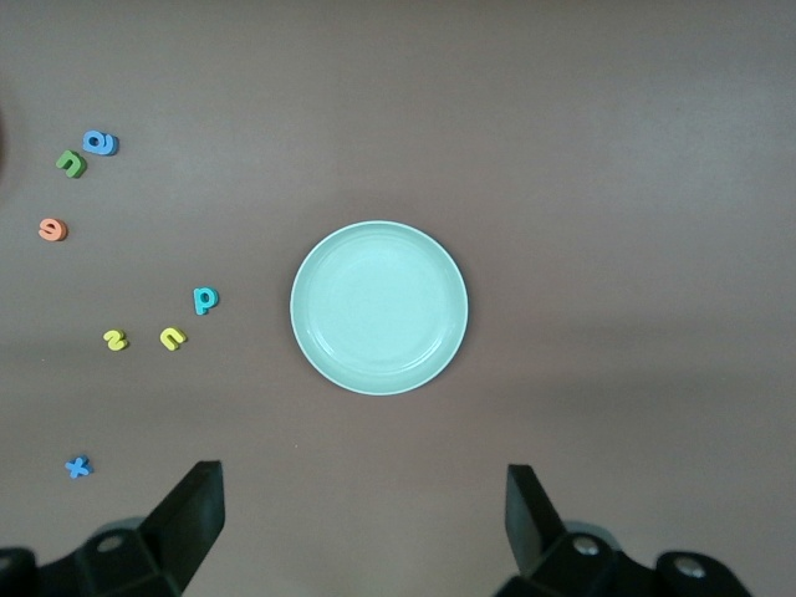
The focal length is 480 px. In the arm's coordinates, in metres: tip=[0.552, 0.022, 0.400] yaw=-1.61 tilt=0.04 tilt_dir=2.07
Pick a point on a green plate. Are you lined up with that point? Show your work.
Green plate: at (379, 309)
Where the gripper would land: (400, 305)
Gap right in the image ~ -0.023 m
Gap up in the image ~ -0.004 m
Image right, in the arm's axes = (cos(yaw), sin(yaw)) = (cos(-1.61), sin(-1.61)) = (-0.039, -0.999)
Image up, in the arm's axes = (-sin(yaw), cos(yaw)) = (0.999, -0.039)
Move = gap right * image right + gap up * image up = -0.023 * (-0.039, -0.999) + (-0.004) * (0.999, -0.039) = (-0.003, 0.023) m
Goal = tip + move = (0.552, 0.022) + (-0.003, 0.023) = (0.549, 0.045) m
Length of the move = sqrt((-0.003)**2 + 0.023**2) = 0.023 m
Lined up (within 0.02 m)? 0.023 >= 0.02, so no
